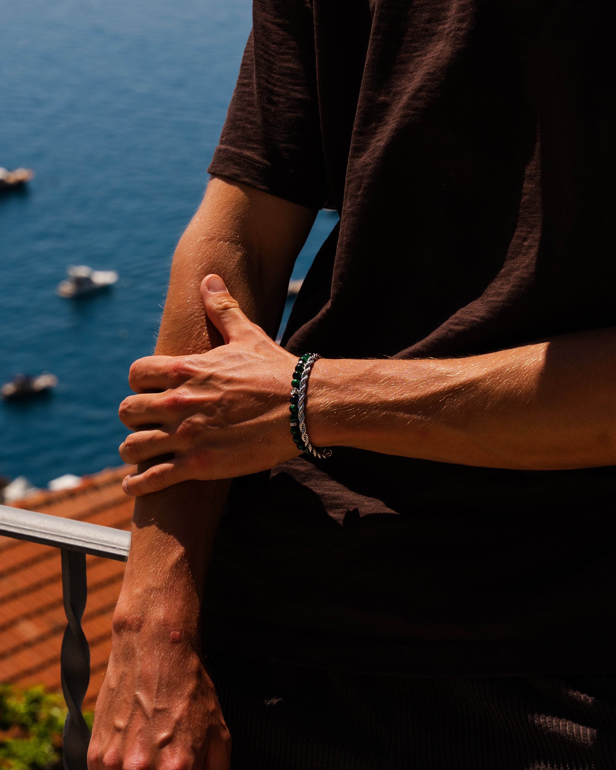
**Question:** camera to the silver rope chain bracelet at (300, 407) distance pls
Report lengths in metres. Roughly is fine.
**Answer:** Approximately 0.75 metres.

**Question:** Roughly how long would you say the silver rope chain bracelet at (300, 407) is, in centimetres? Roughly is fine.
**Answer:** Approximately 7 centimetres.

